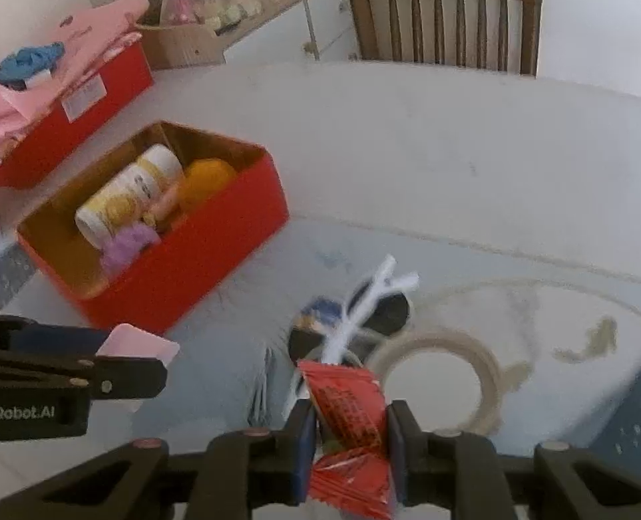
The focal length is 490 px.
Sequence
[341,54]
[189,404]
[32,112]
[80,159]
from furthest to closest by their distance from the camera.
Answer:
[341,54] → [80,159] → [32,112] → [189,404]

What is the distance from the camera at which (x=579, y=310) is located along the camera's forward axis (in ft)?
0.936

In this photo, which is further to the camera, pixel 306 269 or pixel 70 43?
pixel 70 43

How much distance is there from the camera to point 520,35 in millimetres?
961

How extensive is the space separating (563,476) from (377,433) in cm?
6.3

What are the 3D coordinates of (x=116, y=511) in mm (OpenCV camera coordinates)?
(-31, 36, 62)

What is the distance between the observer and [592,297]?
0.290 meters

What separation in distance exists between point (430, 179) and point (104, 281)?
293 millimetres

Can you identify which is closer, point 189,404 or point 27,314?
point 189,404

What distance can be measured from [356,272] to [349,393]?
0.218 metres

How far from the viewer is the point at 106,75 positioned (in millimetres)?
649

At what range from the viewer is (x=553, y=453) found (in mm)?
80

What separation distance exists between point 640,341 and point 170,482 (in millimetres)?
287

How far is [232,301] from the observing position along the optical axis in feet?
1.162

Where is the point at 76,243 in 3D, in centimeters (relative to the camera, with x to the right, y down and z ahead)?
(-24.0, -1.9, 44.6)

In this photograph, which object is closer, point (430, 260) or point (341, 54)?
point (430, 260)

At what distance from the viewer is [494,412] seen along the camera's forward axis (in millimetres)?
229

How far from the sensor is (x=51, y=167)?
605 mm

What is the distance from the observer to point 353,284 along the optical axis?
0.342 m

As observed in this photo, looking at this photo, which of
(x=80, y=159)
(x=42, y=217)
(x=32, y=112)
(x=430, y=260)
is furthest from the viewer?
(x=80, y=159)

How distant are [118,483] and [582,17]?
1.222m

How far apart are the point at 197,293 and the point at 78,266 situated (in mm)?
151

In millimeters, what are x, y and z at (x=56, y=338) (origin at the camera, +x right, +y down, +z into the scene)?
(-130, 36, 215)
